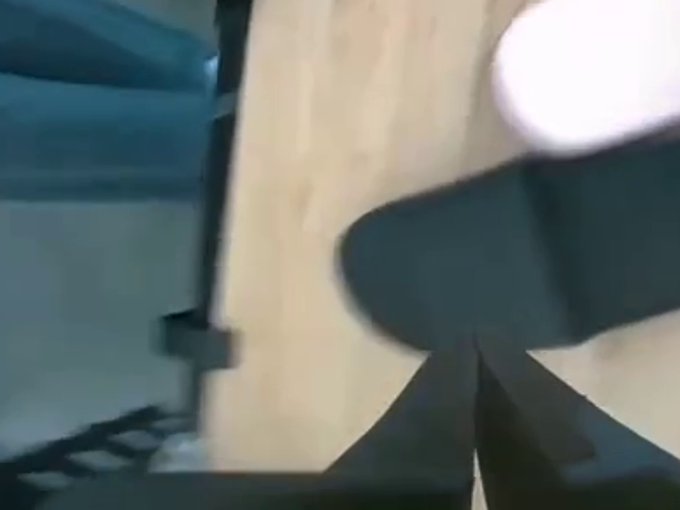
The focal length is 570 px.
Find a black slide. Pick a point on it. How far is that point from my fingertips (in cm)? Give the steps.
Where the fingertips would meet: pixel (478, 344), depth ≈ 10.9 cm
Black slide: pixel (595, 263), depth ≈ 28.8 cm
Ahead = object depth − fingertip depth = 28.8 − 10.9 = 17.9 cm
Right of the fingertips ≈ 7.7 cm
Down from the fingertips ≈ -1.1 cm
Total distance = √(ahead² + right² + down²) = √(17.9² + 7.7² + (-1.1)²) = 19.5 cm
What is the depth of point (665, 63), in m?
0.252
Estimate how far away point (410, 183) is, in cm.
32.5
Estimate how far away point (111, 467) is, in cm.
49.1
